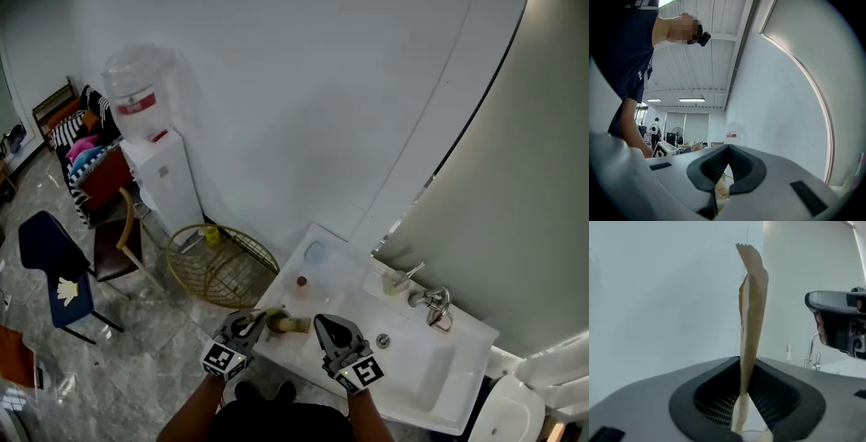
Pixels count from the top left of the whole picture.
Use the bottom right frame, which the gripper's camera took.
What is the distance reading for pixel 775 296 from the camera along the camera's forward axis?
30.99 inches

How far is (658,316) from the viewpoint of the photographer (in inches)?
20.84

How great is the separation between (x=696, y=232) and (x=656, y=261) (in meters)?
0.260

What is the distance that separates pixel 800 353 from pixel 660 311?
0.900 m

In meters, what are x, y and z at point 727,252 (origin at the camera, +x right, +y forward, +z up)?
(-0.011, 0.538, 0.398)

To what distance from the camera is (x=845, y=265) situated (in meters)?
0.859

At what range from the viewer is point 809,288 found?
817 millimetres

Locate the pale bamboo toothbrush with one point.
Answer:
[750, 324]

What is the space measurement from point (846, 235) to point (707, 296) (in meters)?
1.973

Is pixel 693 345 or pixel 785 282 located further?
pixel 785 282

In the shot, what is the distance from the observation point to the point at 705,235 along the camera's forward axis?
0.525 m

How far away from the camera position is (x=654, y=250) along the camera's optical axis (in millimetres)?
509

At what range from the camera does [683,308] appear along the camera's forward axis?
536mm

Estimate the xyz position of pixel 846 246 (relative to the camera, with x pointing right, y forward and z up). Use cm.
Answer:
(146.2, 85.3, 95.3)

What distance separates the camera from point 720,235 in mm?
530

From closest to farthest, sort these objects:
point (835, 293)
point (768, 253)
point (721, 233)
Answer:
point (835, 293) < point (721, 233) < point (768, 253)

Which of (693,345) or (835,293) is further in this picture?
(693,345)

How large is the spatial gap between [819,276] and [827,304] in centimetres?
103.1
